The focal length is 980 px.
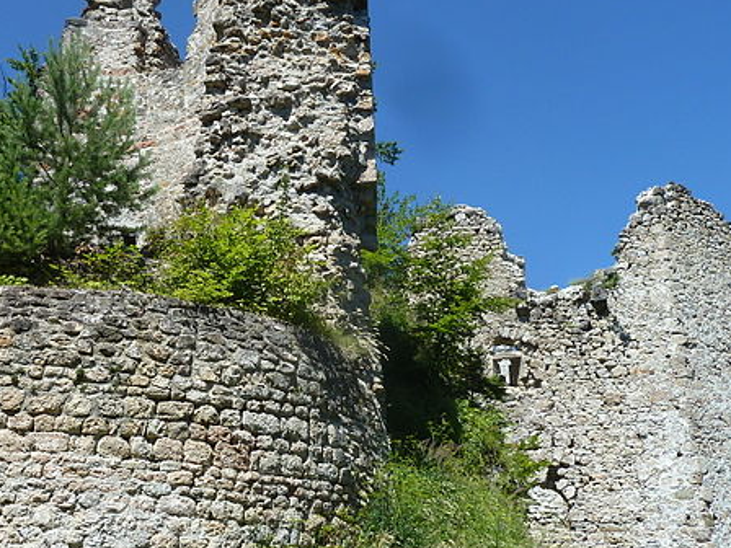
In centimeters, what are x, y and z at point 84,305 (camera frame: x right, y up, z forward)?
(-262, -29, 897)

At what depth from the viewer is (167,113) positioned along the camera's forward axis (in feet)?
59.4

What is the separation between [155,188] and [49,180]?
4.17ft

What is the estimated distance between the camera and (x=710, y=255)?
708 inches

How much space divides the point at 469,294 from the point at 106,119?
7.64 m

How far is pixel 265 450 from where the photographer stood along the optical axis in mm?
9411

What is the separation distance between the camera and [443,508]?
11148mm

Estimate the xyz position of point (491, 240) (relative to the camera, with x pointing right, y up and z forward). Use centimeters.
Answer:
(225, 60, 1815)

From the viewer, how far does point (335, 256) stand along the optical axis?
457 inches

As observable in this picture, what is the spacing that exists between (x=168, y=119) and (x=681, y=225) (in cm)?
929

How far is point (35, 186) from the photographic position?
10.7 metres

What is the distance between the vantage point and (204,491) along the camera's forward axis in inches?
349

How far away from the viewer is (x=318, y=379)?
33.6 ft

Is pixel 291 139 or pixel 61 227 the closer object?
pixel 61 227

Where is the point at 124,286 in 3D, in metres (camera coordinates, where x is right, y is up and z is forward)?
(-2.48, -0.12, 9.95)

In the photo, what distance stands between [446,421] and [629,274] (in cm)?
443

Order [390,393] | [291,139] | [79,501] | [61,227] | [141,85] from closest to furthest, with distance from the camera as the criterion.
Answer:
[79,501] → [61,227] → [291,139] → [390,393] → [141,85]

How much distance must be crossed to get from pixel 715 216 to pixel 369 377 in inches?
378

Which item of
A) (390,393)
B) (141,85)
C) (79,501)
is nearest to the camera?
(79,501)

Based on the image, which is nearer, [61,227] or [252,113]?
[61,227]

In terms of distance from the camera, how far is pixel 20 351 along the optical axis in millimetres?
8664

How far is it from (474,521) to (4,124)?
7156 mm

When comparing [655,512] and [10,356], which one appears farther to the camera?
[655,512]
